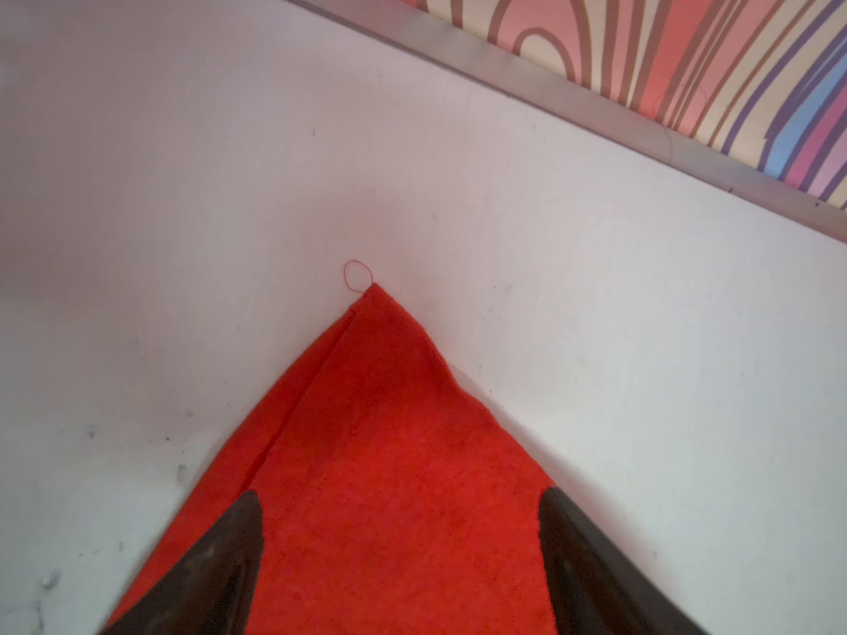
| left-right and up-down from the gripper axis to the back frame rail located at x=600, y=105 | right by 112mm, then up by 95mm |
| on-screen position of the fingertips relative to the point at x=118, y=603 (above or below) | above |
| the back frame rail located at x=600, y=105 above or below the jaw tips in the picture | above |
